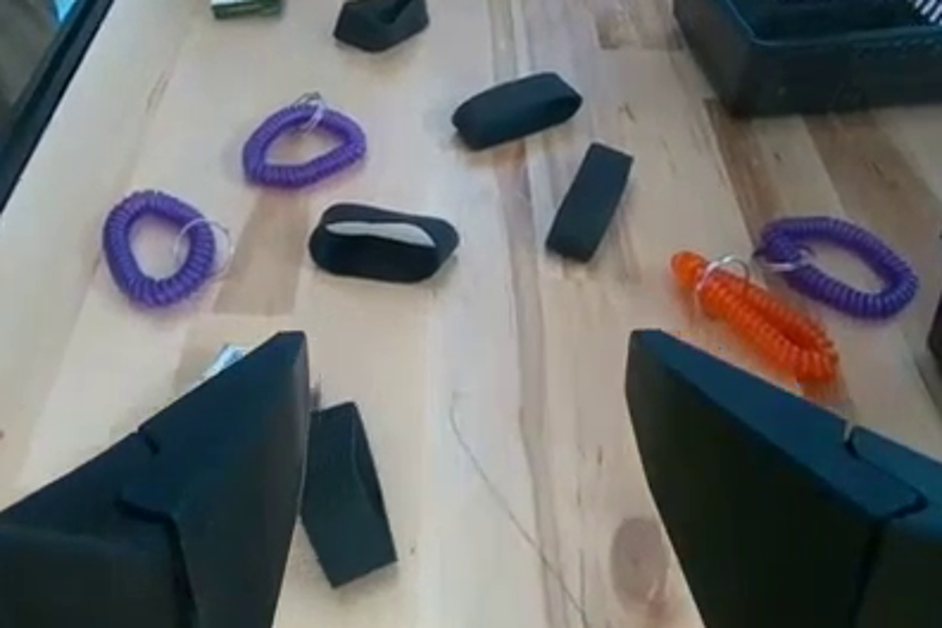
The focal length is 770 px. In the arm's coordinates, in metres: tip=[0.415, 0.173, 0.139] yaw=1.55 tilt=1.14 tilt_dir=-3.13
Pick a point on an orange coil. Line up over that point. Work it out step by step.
Orange coil: pixel (752, 315)
Spot straight below the gripper: below the image
Error right in the image ≈ 0.102 m
Error up in the image ≈ 0.107 m
Image right, in the arm's axes = (cos(yaw), sin(yaw)) = (cos(1.55), sin(1.55)) = (0.021, 1.000)
Image up, in the arm's axes = (-sin(yaw), cos(yaw)) = (-1.000, 0.021)
Move = error right * image right + error up * image up = 0.102 * (0.021, 1.000) + 0.107 * (-1.000, 0.021) = (-0.105, 0.104) m
Goal = tip + move = (0.415, 0.173) + (-0.105, 0.104) = (0.310, 0.277) m
Length of the move = sqrt((-0.105)^2 + 0.104^2) = 0.148 m
Lined up before moving (within 0.02 m)? 0.148 >= 0.02, so no
